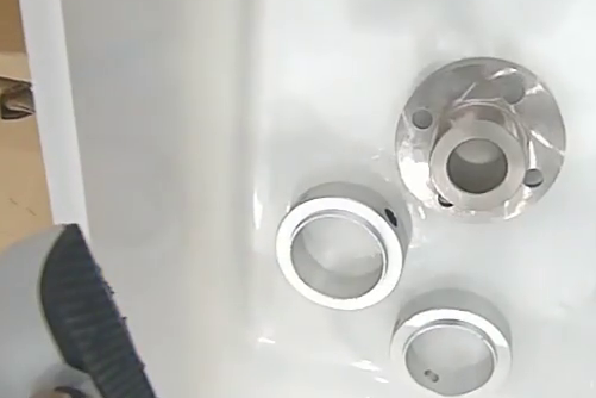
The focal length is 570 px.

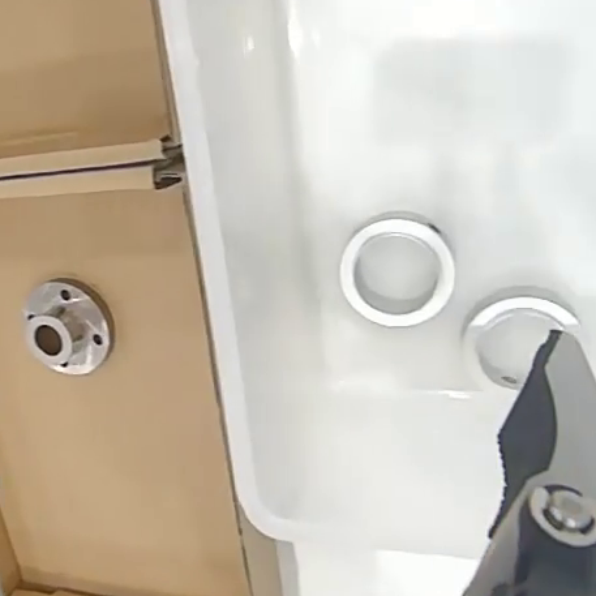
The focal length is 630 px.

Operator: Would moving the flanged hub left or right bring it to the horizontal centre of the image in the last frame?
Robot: Right.
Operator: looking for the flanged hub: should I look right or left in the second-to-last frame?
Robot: Right.
